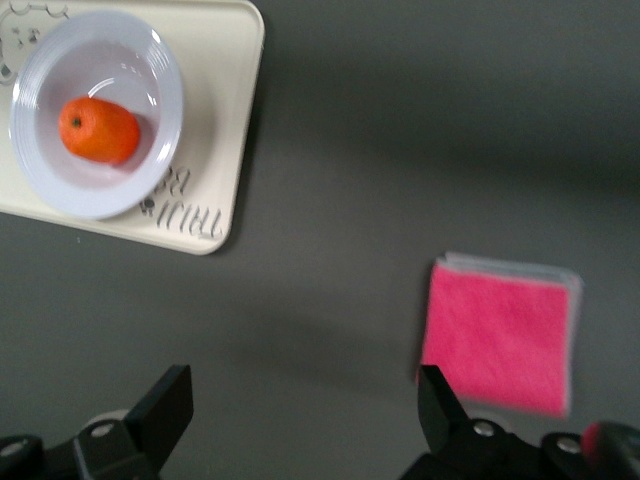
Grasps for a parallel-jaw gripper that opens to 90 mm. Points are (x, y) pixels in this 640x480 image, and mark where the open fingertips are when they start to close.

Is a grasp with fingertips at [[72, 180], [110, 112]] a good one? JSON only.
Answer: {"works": false, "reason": "finger_hits_object"}

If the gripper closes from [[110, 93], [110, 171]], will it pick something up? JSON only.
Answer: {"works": true}

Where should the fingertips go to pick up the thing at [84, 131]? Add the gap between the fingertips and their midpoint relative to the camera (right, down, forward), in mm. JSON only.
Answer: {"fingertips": [[91, 171], [115, 93]], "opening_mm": 86, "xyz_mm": [-235, -116, 410]}

